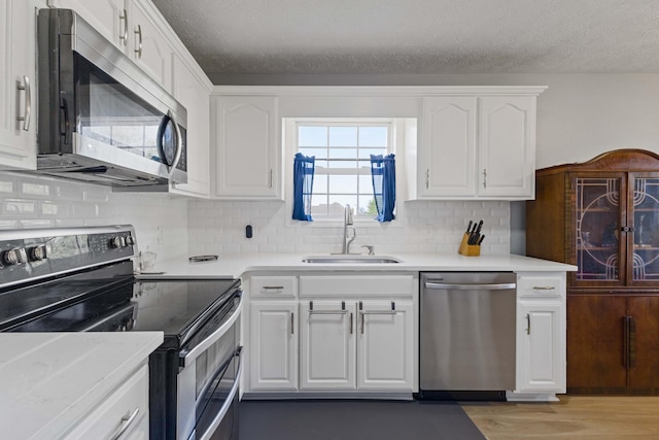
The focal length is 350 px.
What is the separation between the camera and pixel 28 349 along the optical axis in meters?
0.81

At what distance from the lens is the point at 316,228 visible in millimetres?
3004

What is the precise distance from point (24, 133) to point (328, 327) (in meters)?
1.83

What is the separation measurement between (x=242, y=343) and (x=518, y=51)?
2817 mm

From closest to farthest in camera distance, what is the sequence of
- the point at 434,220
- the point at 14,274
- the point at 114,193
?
1. the point at 14,274
2. the point at 114,193
3. the point at 434,220

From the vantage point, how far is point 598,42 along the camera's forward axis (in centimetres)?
248

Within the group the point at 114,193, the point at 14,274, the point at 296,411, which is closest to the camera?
the point at 14,274

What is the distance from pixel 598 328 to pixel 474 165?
1.40m

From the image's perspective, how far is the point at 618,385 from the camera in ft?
8.02

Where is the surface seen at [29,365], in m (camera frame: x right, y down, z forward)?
(-0.62, 0.30, 0.73)

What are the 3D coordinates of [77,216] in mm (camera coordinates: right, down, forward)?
(-1142, -14, 1605)

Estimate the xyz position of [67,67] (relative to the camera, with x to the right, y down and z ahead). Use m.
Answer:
(-0.76, -0.44, 1.02)

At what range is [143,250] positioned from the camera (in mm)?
2189

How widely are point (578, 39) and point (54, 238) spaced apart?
324 cm

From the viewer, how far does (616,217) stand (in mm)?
2443

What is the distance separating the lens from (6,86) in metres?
0.90

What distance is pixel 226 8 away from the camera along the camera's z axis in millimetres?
2068

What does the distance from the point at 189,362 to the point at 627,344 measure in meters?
2.85

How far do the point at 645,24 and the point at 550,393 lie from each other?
2454 mm

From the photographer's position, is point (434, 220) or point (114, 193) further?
point (434, 220)

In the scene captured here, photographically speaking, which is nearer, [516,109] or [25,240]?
[25,240]

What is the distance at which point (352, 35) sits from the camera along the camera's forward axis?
2.36 meters

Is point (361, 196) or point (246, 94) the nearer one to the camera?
point (246, 94)
